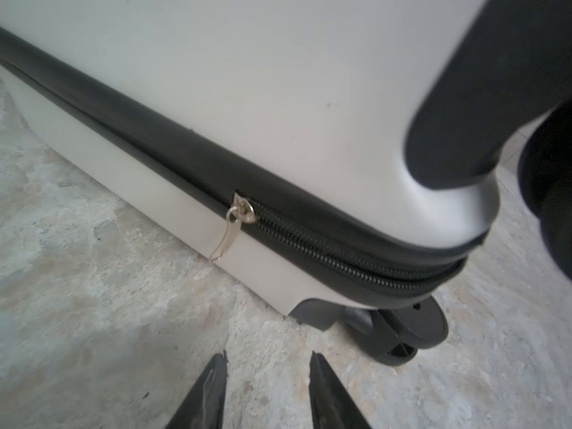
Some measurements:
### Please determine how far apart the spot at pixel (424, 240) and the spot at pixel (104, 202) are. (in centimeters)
24.3 cm or so.

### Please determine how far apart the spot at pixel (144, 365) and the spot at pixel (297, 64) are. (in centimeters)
17.3 cm or so.

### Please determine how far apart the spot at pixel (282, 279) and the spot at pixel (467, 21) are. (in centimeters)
12.2 cm or so.

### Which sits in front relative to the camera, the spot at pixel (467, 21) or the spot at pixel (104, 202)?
Looks like the spot at pixel (467, 21).

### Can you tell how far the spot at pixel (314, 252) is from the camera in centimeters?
10.2 cm or so.

